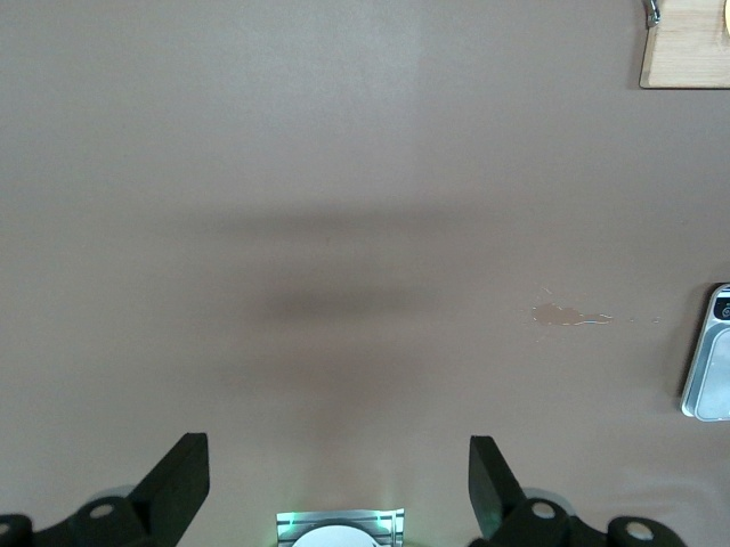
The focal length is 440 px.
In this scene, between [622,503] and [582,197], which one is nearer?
[582,197]

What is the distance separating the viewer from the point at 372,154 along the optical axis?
19.69 inches

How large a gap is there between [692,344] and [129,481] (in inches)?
32.42

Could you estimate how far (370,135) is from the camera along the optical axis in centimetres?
49.3

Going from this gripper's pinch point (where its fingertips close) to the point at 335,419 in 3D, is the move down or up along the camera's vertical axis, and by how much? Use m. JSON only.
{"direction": "down", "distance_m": 0.136}

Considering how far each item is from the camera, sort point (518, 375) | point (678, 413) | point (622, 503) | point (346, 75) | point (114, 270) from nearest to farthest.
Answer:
point (346, 75) → point (114, 270) → point (518, 375) → point (678, 413) → point (622, 503)

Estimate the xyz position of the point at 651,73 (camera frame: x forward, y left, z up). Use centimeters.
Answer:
(48.1, -31.1, 22.5)

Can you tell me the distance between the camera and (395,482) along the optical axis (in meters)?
0.663

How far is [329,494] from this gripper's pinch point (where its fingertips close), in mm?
566

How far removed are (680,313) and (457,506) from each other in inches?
16.92

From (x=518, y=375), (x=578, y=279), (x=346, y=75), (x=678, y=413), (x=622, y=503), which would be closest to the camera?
(x=346, y=75)

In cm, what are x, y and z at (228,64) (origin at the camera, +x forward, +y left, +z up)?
(46.0, 14.6, 22.4)

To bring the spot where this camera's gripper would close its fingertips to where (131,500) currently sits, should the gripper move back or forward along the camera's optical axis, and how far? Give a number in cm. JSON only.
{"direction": "back", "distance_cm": 5.1}

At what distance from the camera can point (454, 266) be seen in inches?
21.72

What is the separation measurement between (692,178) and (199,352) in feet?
2.139

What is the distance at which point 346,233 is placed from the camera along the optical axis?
0.528 metres

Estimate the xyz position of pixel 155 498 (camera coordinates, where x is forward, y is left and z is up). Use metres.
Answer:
(0.114, 0.056, -0.058)

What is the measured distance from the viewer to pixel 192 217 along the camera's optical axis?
20.08 inches

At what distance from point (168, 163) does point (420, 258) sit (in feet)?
1.015

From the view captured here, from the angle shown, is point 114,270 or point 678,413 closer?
point 114,270

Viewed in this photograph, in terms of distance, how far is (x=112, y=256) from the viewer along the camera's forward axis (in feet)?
1.704

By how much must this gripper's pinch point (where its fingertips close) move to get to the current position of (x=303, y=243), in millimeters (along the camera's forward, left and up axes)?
(365, 67, 104)

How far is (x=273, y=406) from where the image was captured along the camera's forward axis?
603 mm

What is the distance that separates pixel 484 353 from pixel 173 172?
1.466ft

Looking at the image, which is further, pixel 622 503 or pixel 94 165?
pixel 622 503

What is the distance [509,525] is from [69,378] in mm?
635

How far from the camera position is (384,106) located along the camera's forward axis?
1.586 feet
